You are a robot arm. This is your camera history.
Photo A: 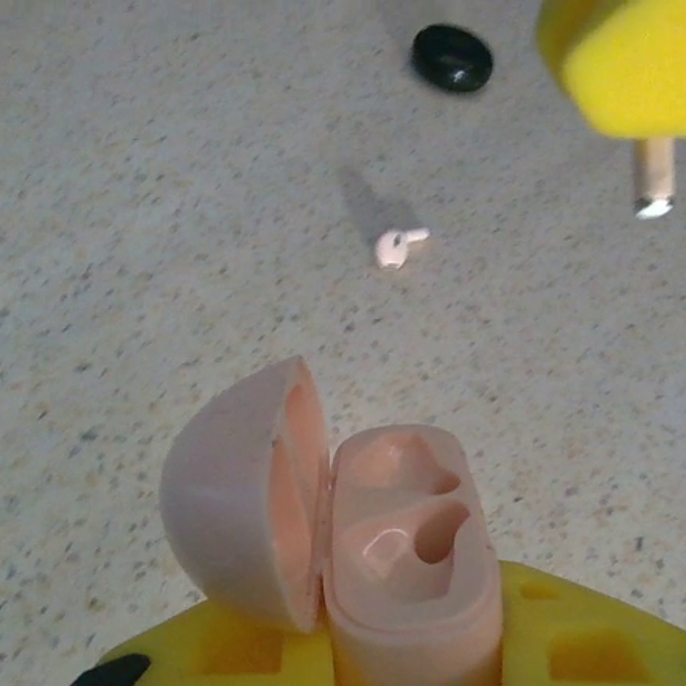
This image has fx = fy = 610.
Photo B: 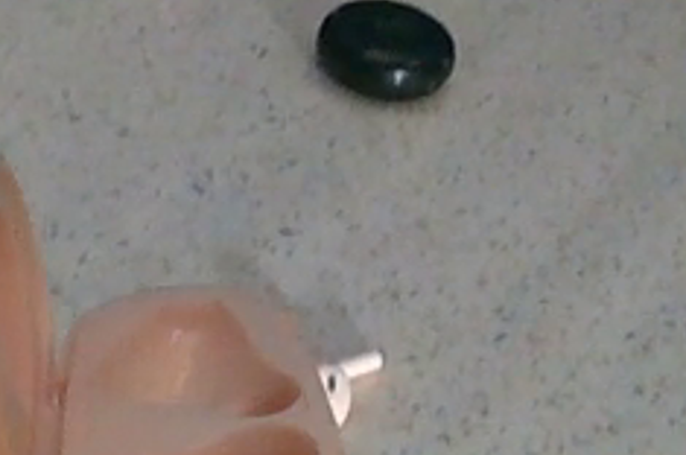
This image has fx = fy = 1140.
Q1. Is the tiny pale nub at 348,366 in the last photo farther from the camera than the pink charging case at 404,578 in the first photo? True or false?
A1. True.

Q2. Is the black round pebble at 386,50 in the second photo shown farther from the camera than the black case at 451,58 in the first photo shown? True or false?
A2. True.

